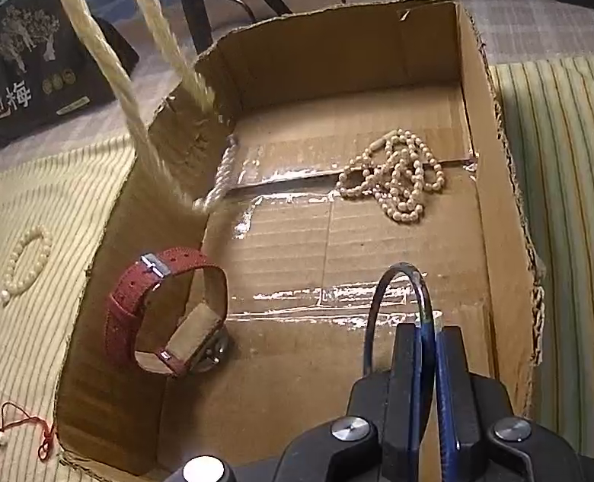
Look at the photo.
Q1. Where in the image do you see the box, and how far from the camera (in cm)? Answer "can't see it" if you can't see it.
A1. (338, 44), 27.8 cm

Q2. how far away is the spot at pixel (557, 80) from the spot at pixel (453, 93)
Use cm.
A2. about 6.9 cm

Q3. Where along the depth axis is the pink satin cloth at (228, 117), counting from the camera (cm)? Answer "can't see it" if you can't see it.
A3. can't see it

Q4. depth of the spot at pixel (490, 343)
Use cm.
A4. about 17.6 cm

